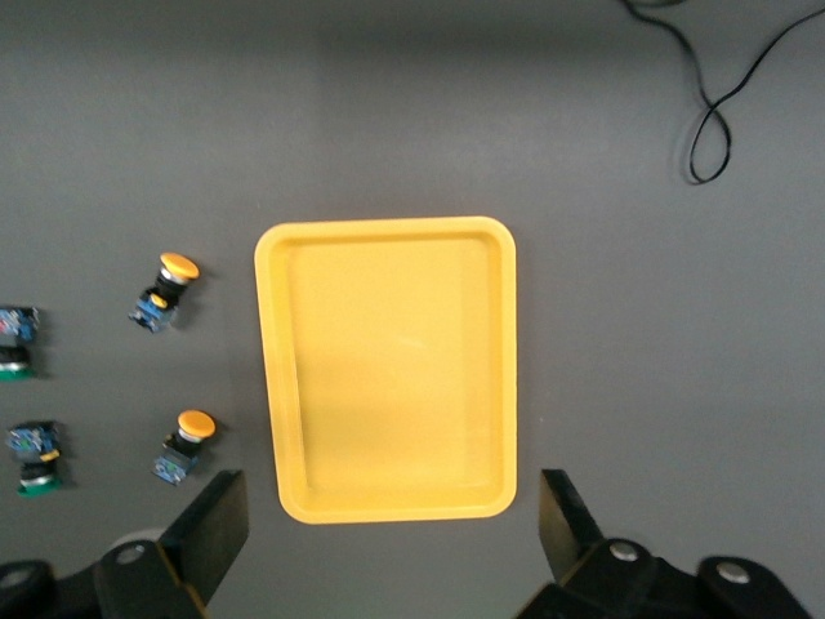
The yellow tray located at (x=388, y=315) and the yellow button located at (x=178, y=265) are 0.22 m apart.
